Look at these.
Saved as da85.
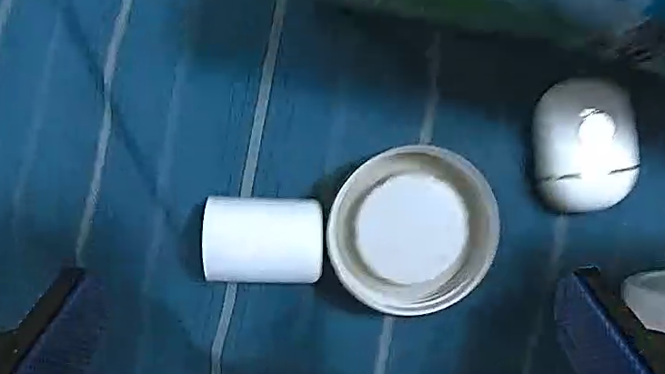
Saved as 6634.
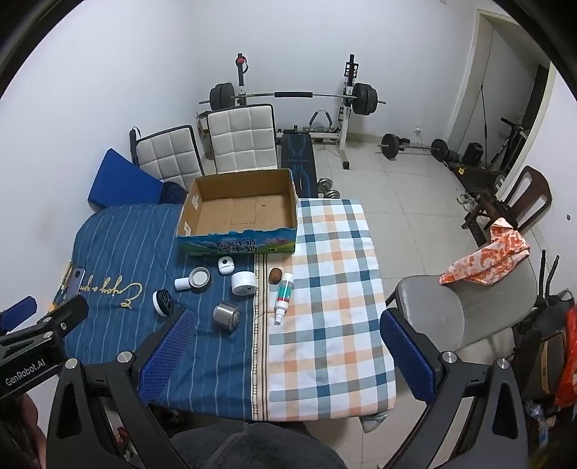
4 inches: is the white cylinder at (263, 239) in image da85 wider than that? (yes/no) No
